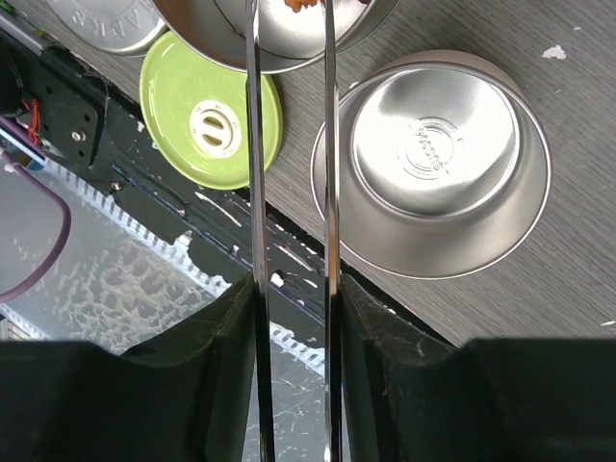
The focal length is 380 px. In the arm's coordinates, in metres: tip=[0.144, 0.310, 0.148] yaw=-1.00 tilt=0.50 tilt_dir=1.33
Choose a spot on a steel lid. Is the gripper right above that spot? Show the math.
Steel lid: at (116, 26)
Where the gripper would land: (368, 173)
Offset right in the picture ≈ -0.180 m
Offset up in the picture ≈ 0.087 m
Picture right, in the arm's axes = (cos(yaw), sin(yaw)) = (cos(-1.00), sin(-1.00)) = (0.540, -0.841)
Picture up, in the arm's axes = (-sin(yaw), cos(yaw)) = (0.841, 0.540)
Move = offset right · picture right + offset up · picture up = -0.180 · (0.540, -0.841) + 0.087 · (0.841, 0.540) = (-0.024, 0.198) m
Goal = tip + move = (0.144, 0.310) + (-0.024, 0.198) = (0.120, 0.508) m
Distance to move = √((-0.024)² + 0.198²) = 0.199 m
Lined up (within 0.02 m)? 0.199 ≥ 0.02, so no
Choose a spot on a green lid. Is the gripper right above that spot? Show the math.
Green lid: at (193, 98)
Where the gripper would land: (368, 173)
Offset right in the picture ≈ -0.128 m
Offset up in the picture ≈ 0.041 m
Picture right, in the arm's axes = (cos(yaw), sin(yaw)) = (cos(-1.00), sin(-1.00)) = (0.540, -0.841)
Picture up, in the arm's axes = (-sin(yaw), cos(yaw)) = (0.841, 0.540)
Move = offset right · picture right + offset up · picture up = -0.128 · (0.540, -0.841) + 0.041 · (0.841, 0.540) = (-0.035, 0.130) m
Goal = tip + move = (0.144, 0.310) + (-0.035, 0.130) = (0.109, 0.440) m
Distance to move = √((-0.035)² + 0.130²) = 0.135 m
Lined up (within 0.02 m)? 0.135 ≥ 0.02, so no
